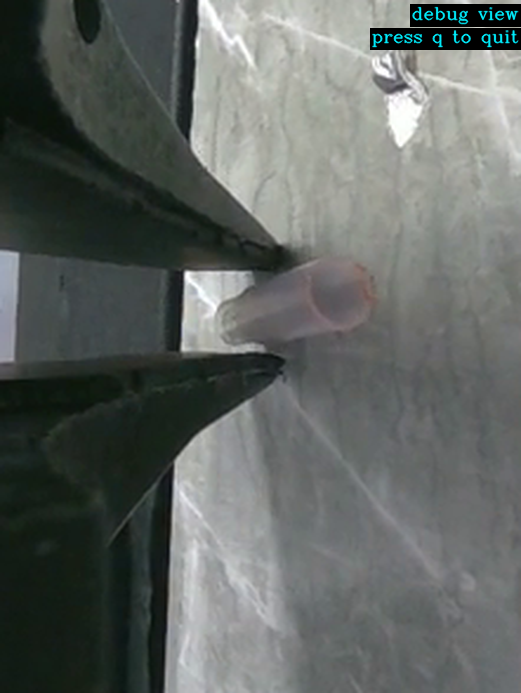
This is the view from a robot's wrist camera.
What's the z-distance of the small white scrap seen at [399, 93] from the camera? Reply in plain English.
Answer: The z-distance from the camera to the small white scrap seen at [399, 93] is 4.6 inches.
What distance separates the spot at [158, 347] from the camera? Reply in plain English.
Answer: In camera coordinates, the spot at [158, 347] has a depth of 7.6 inches.
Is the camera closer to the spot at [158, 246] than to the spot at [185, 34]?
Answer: yes
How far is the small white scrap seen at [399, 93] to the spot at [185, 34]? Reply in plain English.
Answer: A straight line from the small white scrap seen at [399, 93] to the spot at [185, 34] would be 3.2 inches long.
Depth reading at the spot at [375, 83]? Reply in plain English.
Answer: The picture puts the spot at [375, 83] at a depth of 4.7 inches.
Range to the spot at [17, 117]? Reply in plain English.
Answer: Relative to the camera, the spot at [17, 117] sits at a depth of 2.5 inches.
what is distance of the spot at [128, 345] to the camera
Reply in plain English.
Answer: The picture puts the spot at [128, 345] at a depth of 8.1 inches.
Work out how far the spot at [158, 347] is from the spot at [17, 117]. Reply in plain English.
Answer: The segment joining the spot at [158, 347] and the spot at [17, 117] has a length of 5.1 inches.
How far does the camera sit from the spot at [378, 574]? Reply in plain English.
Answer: The spot at [378, 574] has a depth from the camera of 4.7 inches.
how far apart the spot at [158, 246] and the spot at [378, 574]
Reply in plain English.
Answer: Between the spot at [158, 246] and the spot at [378, 574], the distance is 2.1 inches.
